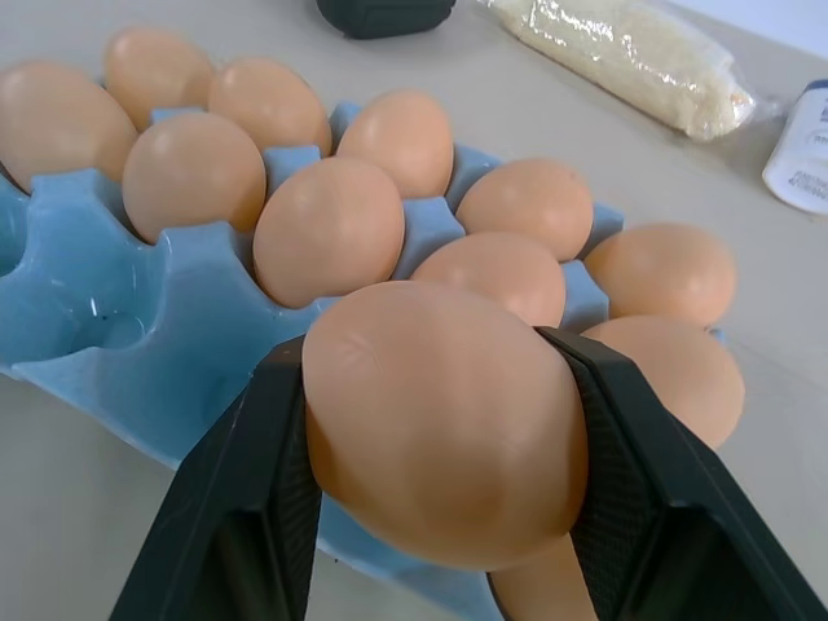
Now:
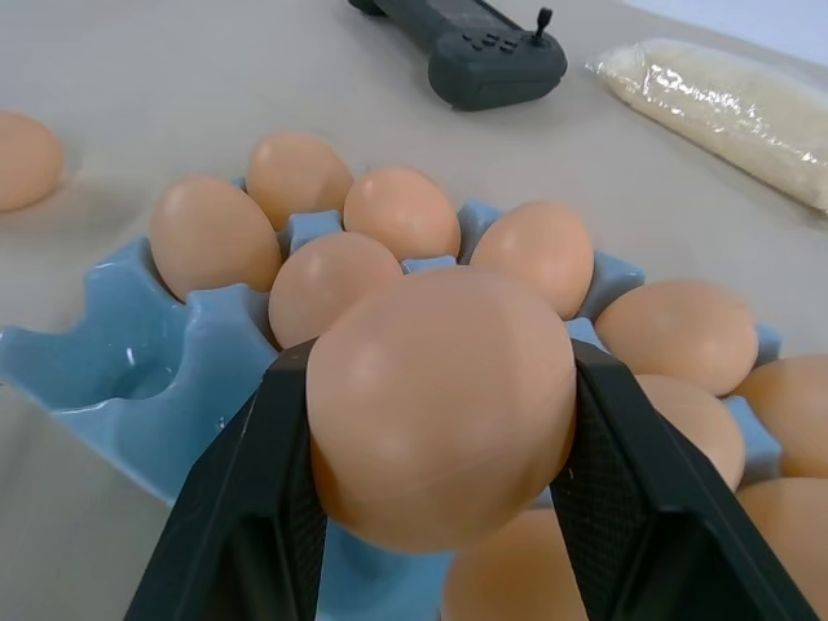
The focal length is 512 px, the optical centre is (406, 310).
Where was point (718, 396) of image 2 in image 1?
[559, 260]
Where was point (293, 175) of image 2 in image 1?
[154, 72]
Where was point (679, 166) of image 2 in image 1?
[559, 90]
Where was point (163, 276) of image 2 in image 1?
[6, 167]
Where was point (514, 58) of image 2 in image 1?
out of view
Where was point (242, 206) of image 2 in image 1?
[93, 95]
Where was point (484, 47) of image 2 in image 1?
out of view
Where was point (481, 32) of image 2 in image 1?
out of view
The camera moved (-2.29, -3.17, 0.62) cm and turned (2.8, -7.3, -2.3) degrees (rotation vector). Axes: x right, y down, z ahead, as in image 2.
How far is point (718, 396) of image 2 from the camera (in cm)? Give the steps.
Same point in image 1: (559, 260)
Lens distortion: small
Without the rotation = (559, 260) rotated by (-2.8, 7.3, 2.3) degrees = (634, 291)
Parallax in y = 291 - 396 = -105 px
Pixels from centre = 291 - 310 = -19 px
Depth = (focal length × move down - pixels from centre × move ahead) / parallax = (512 × (-3.17) - (-19) × 0.62) / (-105) = (-1623.04 - (-11.78)) / (-105) = -1611.26 / (-105) = 15.3 cm
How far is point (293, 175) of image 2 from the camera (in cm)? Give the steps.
Same point in image 1: (154, 72)
Lens distortion: small
Without the rotation = (154, 72) rotated by (-2.8, 7.3, 2.3) degrees = (243, 105)
Parallax in y = 105 - 175 = -70 px
Pixels from centre = 105 - 310 = -205 px
Depth = (focal length × move down - pixels from centre × move ahead) / parallax = (512 × (-3.17) - (-205) × 0.62) / (-70) = (-1623.04 - (-127.1)) / (-70) = -1495.94 / (-70) = 21.4 cm
